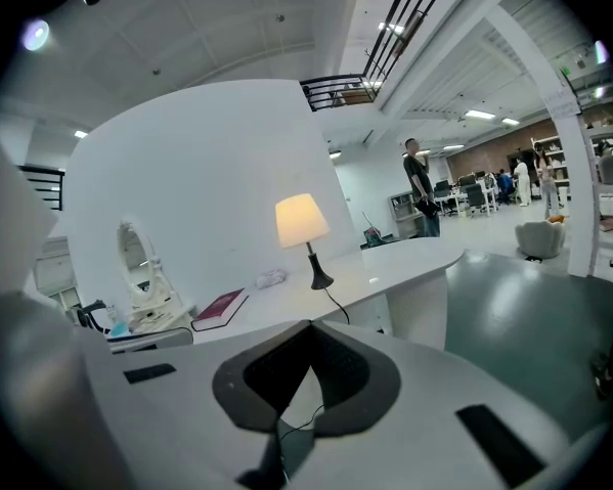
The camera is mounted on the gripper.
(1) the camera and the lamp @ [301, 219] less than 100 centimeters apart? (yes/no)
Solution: yes
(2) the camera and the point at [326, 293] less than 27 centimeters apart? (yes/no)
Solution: no
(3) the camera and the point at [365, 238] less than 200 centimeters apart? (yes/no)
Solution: no
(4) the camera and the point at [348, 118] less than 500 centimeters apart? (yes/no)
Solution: yes
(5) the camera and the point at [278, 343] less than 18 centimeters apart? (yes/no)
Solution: yes
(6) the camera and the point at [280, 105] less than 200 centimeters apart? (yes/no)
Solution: yes
